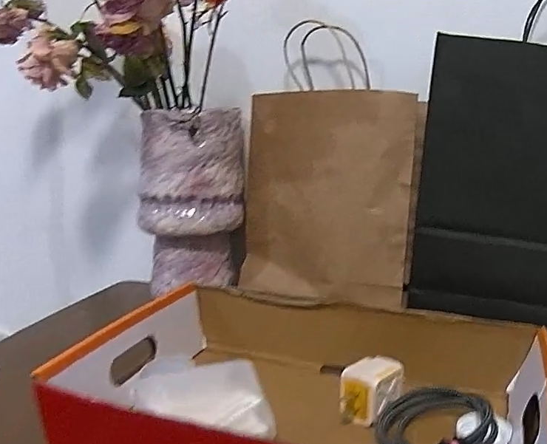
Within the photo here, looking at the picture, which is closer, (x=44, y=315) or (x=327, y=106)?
(x=327, y=106)

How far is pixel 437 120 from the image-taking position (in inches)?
20.29

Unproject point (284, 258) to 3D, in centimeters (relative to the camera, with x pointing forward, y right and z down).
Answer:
(64.9, 1.4, 4.3)

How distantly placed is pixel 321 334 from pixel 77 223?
0.540 m

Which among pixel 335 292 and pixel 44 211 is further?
pixel 44 211

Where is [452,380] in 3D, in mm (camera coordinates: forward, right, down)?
(445, 154, 137)

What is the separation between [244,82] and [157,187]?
0.610ft

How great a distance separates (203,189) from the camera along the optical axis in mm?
631

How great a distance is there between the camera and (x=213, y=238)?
2.177 ft

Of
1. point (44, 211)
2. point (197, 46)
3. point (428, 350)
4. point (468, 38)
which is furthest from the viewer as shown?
point (44, 211)

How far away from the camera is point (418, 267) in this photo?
21.13 inches

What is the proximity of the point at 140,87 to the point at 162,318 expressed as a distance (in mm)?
302

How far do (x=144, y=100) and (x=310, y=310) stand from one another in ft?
1.152

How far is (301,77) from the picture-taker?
0.679 metres

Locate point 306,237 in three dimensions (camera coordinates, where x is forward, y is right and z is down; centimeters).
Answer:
(62.9, 3.7, 1.8)

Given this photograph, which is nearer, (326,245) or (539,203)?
(539,203)

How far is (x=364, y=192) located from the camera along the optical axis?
59.6cm

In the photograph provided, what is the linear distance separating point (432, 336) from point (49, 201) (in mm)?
697

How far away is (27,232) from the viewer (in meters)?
0.924

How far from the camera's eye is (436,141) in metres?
0.518

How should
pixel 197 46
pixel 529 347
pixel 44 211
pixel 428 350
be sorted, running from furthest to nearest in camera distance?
pixel 44 211 → pixel 197 46 → pixel 428 350 → pixel 529 347

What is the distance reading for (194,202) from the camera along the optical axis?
24.87 inches

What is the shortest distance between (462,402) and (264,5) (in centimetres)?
54.4
